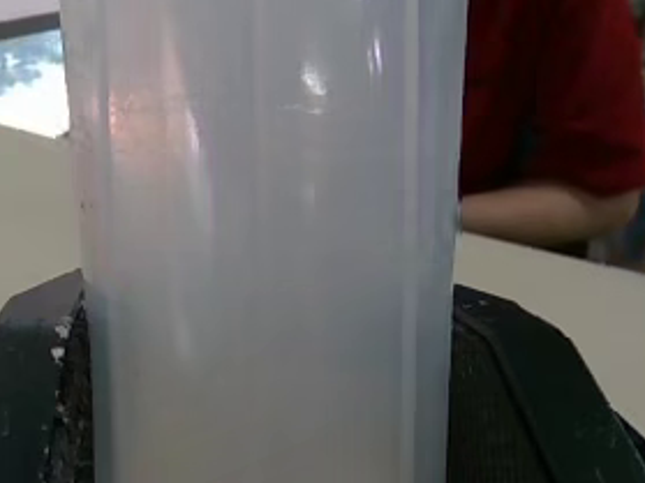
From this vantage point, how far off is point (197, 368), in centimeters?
7.8 centimeters

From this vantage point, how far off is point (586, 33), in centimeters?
94.8 centimeters

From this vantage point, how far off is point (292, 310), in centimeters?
7.6 centimeters

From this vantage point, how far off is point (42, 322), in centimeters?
7.9 centimeters

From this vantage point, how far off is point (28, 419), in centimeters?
6.8 centimeters

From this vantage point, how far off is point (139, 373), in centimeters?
8.0 centimeters

